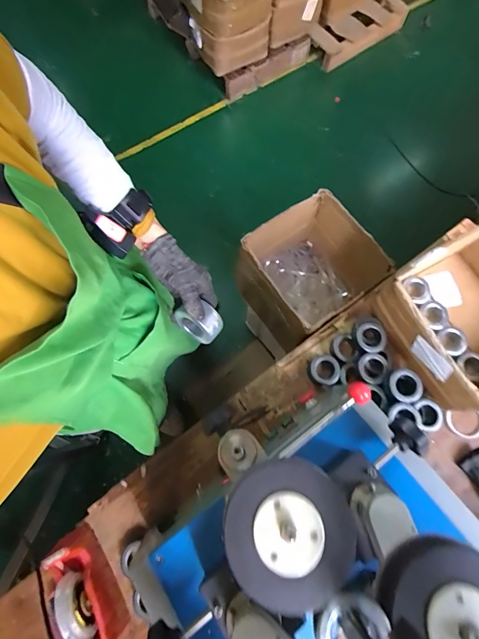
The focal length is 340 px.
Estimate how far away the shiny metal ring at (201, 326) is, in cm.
52.0
